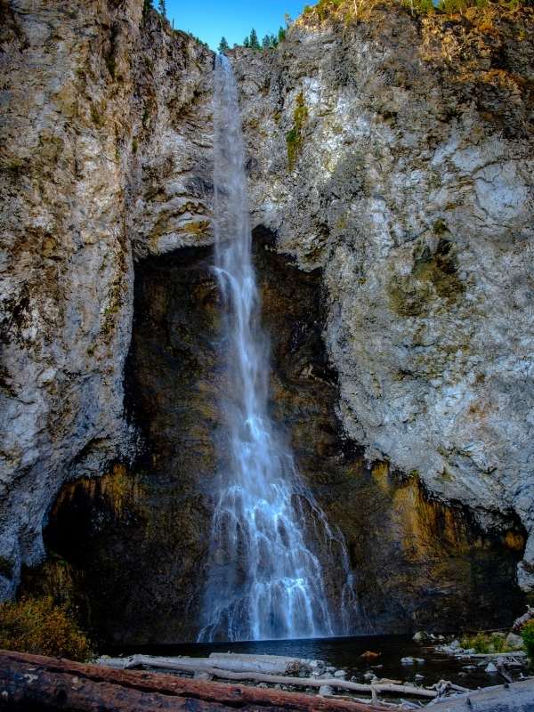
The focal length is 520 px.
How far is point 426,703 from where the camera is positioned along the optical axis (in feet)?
30.2

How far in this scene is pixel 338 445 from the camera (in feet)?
79.5

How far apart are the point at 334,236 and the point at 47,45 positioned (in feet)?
47.4

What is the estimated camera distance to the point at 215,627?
19188 mm

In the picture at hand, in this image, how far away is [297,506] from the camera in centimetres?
2212

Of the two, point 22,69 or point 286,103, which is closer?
point 22,69

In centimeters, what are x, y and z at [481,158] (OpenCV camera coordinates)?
(935, -861, 2270)

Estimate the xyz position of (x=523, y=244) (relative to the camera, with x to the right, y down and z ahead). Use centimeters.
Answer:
(1062, -462, 2152)

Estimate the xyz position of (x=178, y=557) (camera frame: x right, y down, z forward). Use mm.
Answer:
(-3534, 8044, 20750)

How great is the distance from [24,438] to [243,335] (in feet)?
40.7

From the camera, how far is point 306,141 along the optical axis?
27266mm

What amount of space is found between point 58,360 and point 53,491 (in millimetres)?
4754

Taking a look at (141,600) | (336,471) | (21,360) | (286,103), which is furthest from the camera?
(286,103)

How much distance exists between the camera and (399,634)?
20.0m

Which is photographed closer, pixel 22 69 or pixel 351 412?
pixel 22 69

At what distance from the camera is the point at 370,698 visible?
397 inches

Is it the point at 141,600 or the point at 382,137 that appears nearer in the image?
the point at 141,600

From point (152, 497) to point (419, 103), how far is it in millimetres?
21298

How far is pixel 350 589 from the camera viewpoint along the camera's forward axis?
2053 centimetres

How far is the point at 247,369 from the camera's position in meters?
25.8

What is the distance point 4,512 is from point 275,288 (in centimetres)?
1649

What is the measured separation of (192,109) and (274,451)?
18.3m

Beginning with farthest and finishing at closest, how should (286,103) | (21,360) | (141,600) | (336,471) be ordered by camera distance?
(286,103), (336,471), (141,600), (21,360)
